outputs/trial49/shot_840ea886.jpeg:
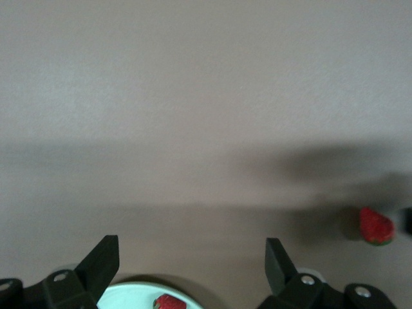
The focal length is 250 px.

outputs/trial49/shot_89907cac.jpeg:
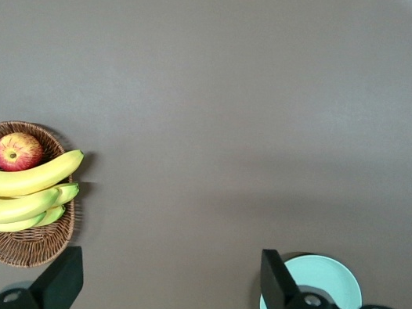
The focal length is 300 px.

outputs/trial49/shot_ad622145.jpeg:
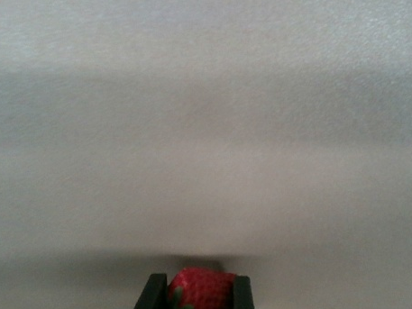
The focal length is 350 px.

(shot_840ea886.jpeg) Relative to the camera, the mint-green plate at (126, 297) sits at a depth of 280 millimetres.
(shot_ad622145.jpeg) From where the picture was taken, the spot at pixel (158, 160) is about 155 millimetres away.
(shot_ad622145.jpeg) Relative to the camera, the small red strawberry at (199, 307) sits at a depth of 136 millimetres.
